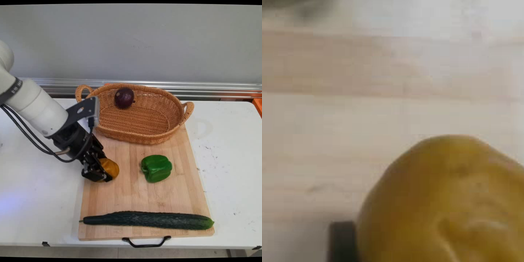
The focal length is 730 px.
The distance separating the yellow-brown potato at 466,250 and the spot at 297,57 is roughly 13.6 cm.
The actual distance between the spot at 263,213 and the spot at 467,166 is close to 10.3 cm.
The estimated depth of the yellow-brown potato at 466,250 from the camera is 15.4 cm.
In camera coordinates, the spot at 437,204 has a depth of 16.2 cm.
When the spot at 394,42 and the spot at 467,166 are compared by camera distance, the farther is the spot at 394,42.
Of the spot at 416,228 and the spot at 297,57, the camera is closer to the spot at 416,228.
Measured in 3D, the distance from the spot at 437,204 to the spot at 394,42 is 12.7 cm.
